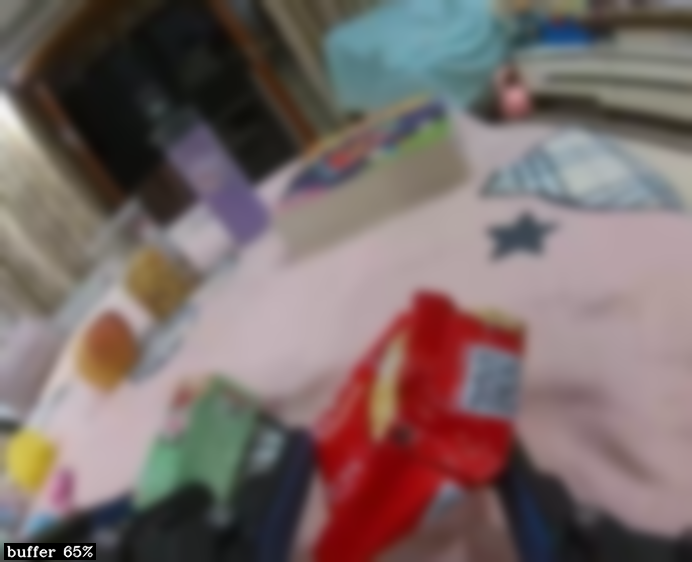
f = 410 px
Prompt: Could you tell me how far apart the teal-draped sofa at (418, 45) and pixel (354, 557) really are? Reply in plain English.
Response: Around 2.031 m.

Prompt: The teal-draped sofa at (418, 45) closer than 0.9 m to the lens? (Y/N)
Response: N

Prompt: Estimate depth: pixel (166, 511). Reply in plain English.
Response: About 0.135 m.

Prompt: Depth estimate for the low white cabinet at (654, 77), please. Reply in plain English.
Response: It's about 0.884 m away.

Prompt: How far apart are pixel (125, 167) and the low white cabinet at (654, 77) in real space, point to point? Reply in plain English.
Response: I get 3.609 m.

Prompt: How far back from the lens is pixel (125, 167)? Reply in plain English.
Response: 3.066 m.

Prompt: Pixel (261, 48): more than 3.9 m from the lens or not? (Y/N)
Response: N

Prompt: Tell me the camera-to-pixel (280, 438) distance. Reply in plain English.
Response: I'd say 0.200 m.

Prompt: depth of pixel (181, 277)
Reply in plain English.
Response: 0.491 m.

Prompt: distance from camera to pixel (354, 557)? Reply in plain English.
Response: About 0.087 m.

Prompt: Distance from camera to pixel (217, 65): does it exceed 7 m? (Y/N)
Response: N

